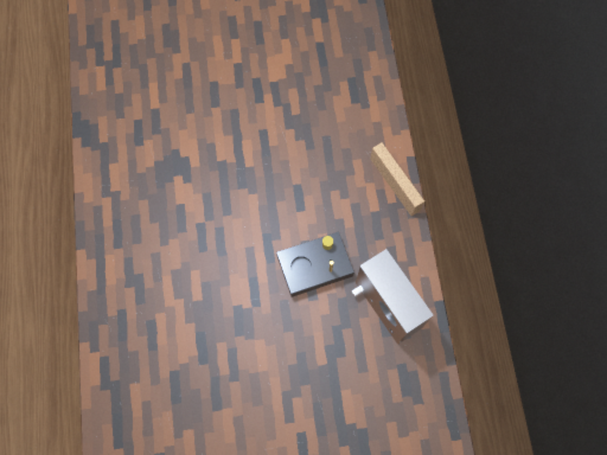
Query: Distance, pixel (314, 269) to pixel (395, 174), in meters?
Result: Around 0.191 metres.
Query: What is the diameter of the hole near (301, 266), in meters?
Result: Around 0.031 metres.
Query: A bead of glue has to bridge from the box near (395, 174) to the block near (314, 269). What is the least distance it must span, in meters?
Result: Around 0.114 metres.
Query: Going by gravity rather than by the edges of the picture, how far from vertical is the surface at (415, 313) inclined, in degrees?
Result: Around 90 deg.
